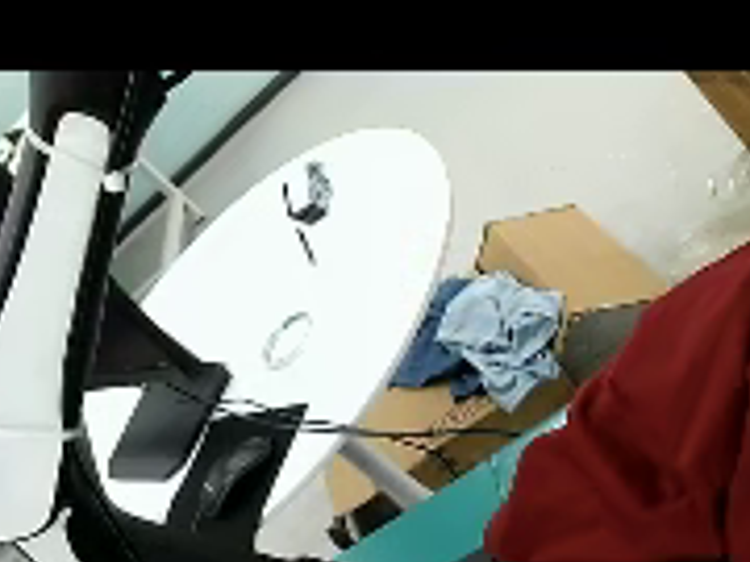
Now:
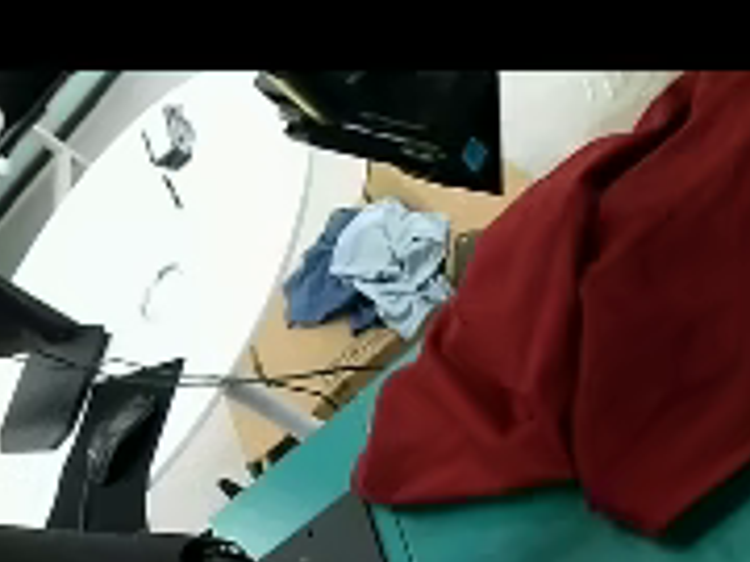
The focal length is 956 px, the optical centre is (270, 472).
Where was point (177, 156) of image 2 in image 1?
[313, 210]
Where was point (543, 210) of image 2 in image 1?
[713, 293]
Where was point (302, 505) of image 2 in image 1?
[424, 560]
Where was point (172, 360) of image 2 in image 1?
[293, 405]
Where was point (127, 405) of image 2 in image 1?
[244, 445]
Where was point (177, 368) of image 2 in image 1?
[297, 413]
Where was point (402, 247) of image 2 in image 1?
[512, 321]
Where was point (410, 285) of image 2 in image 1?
[517, 358]
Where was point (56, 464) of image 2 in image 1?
[165, 494]
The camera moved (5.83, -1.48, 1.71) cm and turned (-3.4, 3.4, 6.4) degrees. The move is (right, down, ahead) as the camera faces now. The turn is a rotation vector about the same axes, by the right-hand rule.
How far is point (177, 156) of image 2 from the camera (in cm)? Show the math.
In image 1: (313, 210)
Lens distortion: small
Corrected for the turn = (313, 210) rotated by (3.4, -3.4, -6.4) degrees = (223, 148)
Parallax in x = 223 - 177 = 46 px
Pixels from centre = 223 - 270 = -47 px
Depth = (focal length * move right - pixels from centre * move ahead) / parallax = (956 * 5.83 - (-47) * 1.71) / 46 = (5573.48 - (-80.37)) / 46 = 5653.85 / 46 = 122.9 cm
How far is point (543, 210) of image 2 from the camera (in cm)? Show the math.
In image 1: (713, 293)
Lens distortion: small
Corrected for the turn = (713, 293) rotated by (3.4, -3.4, -6.4) degrees = (626, 194)
Parallax in x = 626 - 543 = 83 px
Pixels from centre = 626 - 270 = 356 px
Depth = (focal length * move right - pixels from centre * move ahead) / parallax = (956 * 5.83 - 356 * 1.71) / 83 = (5573.48 - 608.76) / 83 = 4964.72 / 83 = 59.8 cm
